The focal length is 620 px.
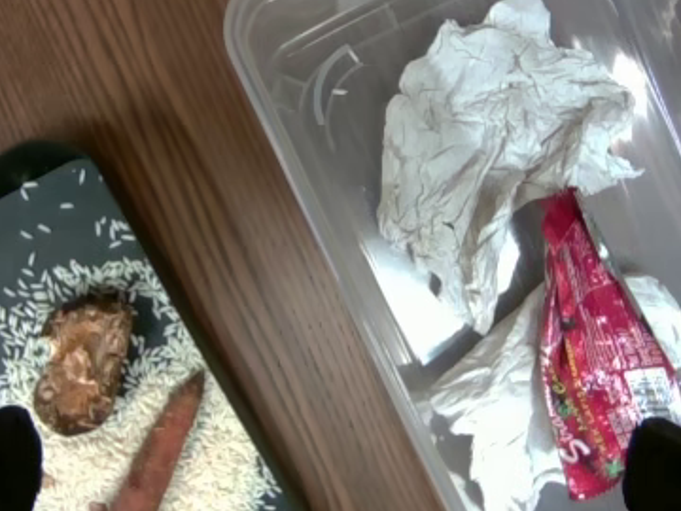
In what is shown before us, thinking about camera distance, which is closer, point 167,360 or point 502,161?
point 502,161

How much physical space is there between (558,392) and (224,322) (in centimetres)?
16.1

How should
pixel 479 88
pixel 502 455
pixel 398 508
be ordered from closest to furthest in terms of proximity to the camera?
pixel 479 88
pixel 502 455
pixel 398 508

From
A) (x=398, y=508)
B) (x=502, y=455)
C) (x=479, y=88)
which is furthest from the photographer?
(x=398, y=508)

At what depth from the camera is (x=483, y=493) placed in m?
0.31

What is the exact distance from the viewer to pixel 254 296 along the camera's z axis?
1.009 feet

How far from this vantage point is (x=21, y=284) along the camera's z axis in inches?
11.68

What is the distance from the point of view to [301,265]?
0.31 metres

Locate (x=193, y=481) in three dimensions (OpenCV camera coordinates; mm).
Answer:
(-74, 114, 316)

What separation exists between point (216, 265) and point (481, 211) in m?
0.13

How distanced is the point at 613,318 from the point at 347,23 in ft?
0.58

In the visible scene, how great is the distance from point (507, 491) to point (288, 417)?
4.46 inches

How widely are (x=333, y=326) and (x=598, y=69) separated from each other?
0.17 metres

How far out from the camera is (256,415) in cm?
31.9

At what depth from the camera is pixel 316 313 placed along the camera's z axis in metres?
0.31

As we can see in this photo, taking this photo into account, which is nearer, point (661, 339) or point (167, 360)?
point (661, 339)

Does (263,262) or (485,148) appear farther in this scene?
(263,262)

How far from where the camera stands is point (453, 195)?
11.12 inches

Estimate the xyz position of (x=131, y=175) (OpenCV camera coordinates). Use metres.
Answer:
(-0.101, -0.039, 0.294)

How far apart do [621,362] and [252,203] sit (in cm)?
18.4

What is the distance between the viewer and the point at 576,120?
0.899 feet

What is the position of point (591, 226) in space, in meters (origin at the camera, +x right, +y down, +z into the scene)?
(0.107, -0.013, 0.263)

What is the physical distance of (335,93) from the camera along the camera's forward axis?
287 mm
